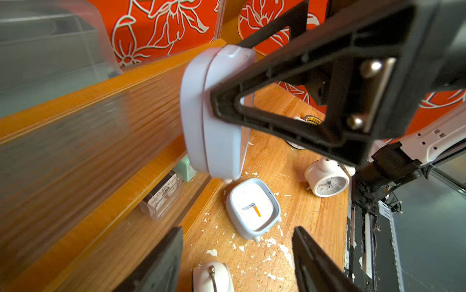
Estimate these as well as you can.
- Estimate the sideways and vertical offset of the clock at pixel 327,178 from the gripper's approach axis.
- Right 20.3 cm, down 14.4 cm.
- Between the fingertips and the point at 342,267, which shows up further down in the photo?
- The point at 342,267.
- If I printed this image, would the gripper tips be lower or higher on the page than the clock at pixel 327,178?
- Lower.
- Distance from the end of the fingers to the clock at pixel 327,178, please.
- 33.5 cm.
